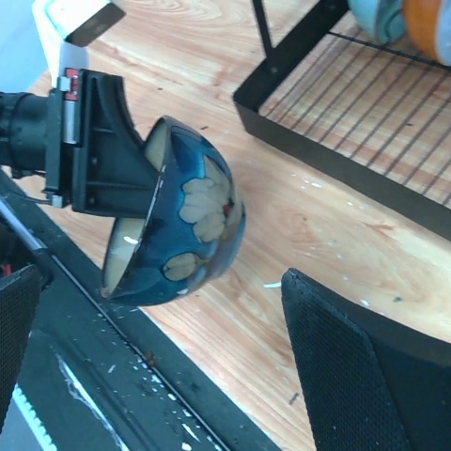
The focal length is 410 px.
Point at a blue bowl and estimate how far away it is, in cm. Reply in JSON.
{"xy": [172, 249], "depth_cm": 20.8}
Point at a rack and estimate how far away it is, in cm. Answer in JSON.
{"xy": [449, 140], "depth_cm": 37.3}
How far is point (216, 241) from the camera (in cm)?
22.5
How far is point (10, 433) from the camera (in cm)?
41.6
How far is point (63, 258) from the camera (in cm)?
49.8
